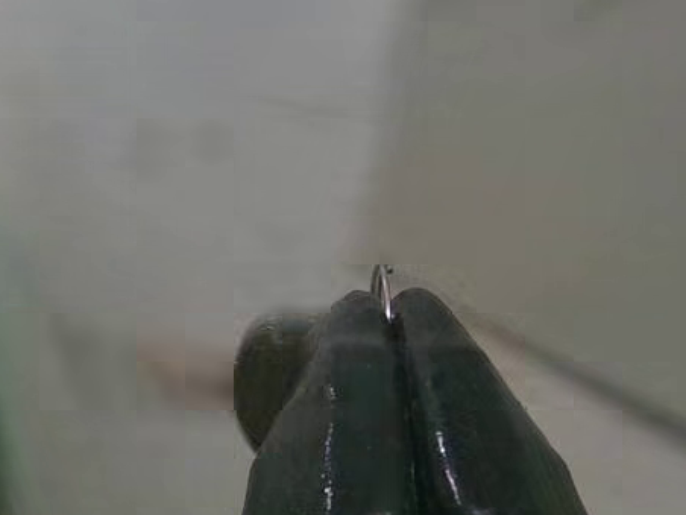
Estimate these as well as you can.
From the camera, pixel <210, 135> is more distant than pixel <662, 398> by 25 centimeters.
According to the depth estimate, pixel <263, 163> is 41 centimeters from the camera.
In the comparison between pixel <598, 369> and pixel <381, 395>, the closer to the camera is pixel <381, 395>.
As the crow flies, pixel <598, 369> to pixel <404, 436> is 19 centimeters.
